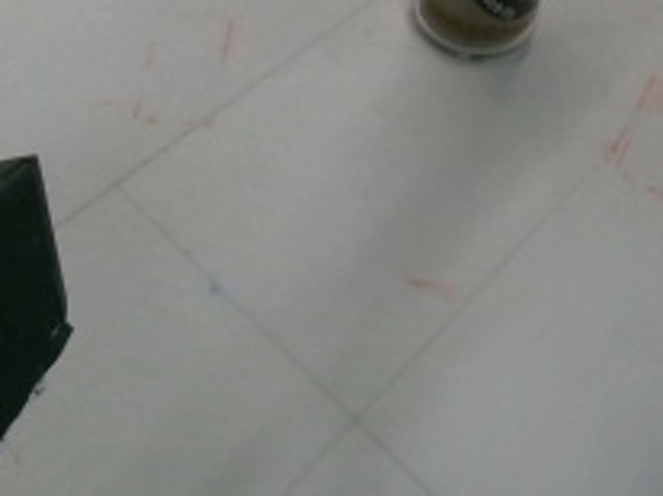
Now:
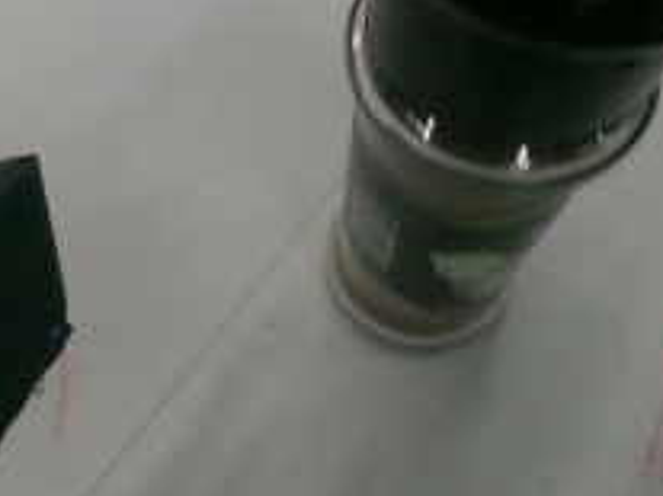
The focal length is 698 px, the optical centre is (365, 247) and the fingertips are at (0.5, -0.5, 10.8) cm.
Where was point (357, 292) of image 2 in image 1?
[431, 6]
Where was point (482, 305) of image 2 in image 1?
[513, 17]
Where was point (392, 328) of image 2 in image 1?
[451, 39]
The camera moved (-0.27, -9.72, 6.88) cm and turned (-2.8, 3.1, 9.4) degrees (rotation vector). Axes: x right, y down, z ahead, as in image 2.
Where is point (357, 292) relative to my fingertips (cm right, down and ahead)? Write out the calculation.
Same point in image 1: (431, 6)
Lens distortion: small
With the camera's turn undone = (431, 6) rotated by (2.8, -3.1, -9.4) degrees = (350, -37)
Disparity in y = -37 - 292 = -329 px
Pixels from centre = -37 - 247 = -284 px
Depth = (focal length * move down - pixels from centre * move ahead) / disparity = (698 * (-9.72) - (-284) * 6.88) / (-329) = (-6784.56 - (-1953.92)) / (-329) = -4830.64 / (-329) = 14.7 cm
Right of the camera = (x - centre x) * depth / focal length = (357 - 365) * 14.7 / 698 = -0.2 cm
Down from the camera = (y - centre y) * depth / focal length = (292 - 247) * 14.7 / 698 = 0.9 cm
Offset = (right, down, depth) - fingertips = (-0.2, 0.9, 14.7) - (0.5, -0.5, 10.8) = (-0.7, 1.4, 3.9) cm
Is that point where the fingertips would close? no
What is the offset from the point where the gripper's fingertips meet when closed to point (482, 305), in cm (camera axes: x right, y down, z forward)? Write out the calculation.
Same point in image 1: (513, 17)
Lens distortion: small
With the camera's turn undone = (513, 17) rotated by (2.8, -3.1, -9.4) degrees = (434, -38)
Disparity in y = -38 - 305 = -343 px
Pixels from centre = -38 - 247 = -285 px
Depth = (focal length * move down - pixels from centre * move ahead) / disparity = (698 * (-9.72) - (-285) * 6.88) / (-343) = (-6784.56 - (-1960.8)) / (-343) = -4823.76 / (-343) = 14.1 cm
Right of the camera = (x - centre x) * depth / focal length = (482 - 365) * 14.1 / 698 = 2.4 cm
Down from the camera = (y - centre y) * depth / focal length = (305 - 247) * 14.1 / 698 = 1.2 cm
Offset = (right, down, depth) - fingertips = (2.4, 1.2, 14.1) - (0.5, -0.5, 10.8) = (1.9, 1.7, 3.3) cm
Is that point where the fingertips would close? no
